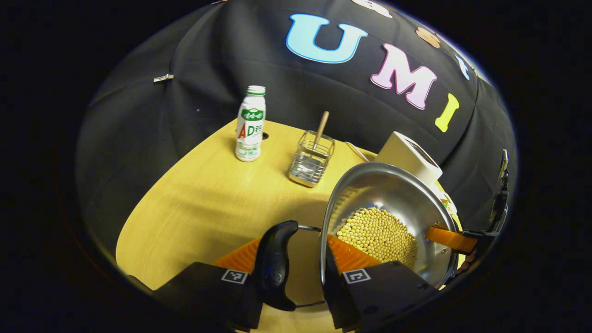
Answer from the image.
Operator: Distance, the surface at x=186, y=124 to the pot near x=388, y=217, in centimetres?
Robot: approximately 86.1 cm
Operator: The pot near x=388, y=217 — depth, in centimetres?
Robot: approximately 20.5 cm
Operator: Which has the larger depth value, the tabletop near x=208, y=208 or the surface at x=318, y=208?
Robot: the surface at x=318, y=208
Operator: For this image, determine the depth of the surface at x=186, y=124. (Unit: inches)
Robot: approximately 22.0 in
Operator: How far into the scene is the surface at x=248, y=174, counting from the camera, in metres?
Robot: approximately 0.325 m
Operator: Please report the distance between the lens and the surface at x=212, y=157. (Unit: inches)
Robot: approximately 13.2 in
